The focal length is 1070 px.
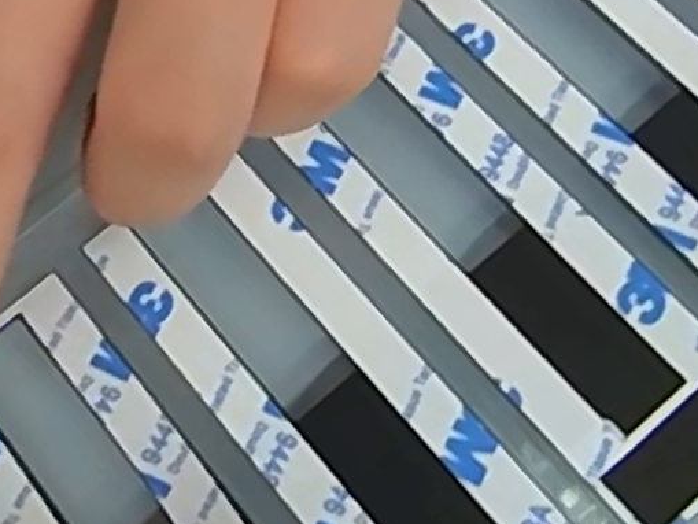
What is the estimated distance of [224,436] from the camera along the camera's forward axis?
153 millimetres

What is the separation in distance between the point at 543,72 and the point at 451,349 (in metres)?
0.046

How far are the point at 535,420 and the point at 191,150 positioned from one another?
0.208 ft

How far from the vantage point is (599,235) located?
0.155m

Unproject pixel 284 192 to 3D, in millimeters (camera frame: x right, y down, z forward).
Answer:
(-10, -11, 163)

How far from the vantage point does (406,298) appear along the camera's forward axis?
156 millimetres

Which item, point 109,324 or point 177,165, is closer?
point 177,165

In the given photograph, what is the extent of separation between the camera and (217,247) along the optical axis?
0.165 meters

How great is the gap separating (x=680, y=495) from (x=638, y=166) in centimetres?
4.8

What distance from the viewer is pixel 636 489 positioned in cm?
14.3

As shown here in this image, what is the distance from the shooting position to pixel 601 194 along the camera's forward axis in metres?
0.158

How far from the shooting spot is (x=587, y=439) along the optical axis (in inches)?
5.77

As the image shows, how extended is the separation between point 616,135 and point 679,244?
0.019 m

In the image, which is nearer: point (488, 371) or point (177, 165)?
point (177, 165)

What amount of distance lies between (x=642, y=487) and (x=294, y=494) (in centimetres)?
4.7

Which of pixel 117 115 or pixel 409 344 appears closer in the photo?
pixel 117 115

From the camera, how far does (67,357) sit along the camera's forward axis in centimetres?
15.8

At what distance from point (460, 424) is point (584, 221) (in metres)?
0.035

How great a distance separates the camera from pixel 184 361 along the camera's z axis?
157 mm

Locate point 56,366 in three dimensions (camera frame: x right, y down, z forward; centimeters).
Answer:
(-4.3, 1.5, 15.9)

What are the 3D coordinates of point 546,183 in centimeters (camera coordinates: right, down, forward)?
(2.9, -1.2, 15.8)
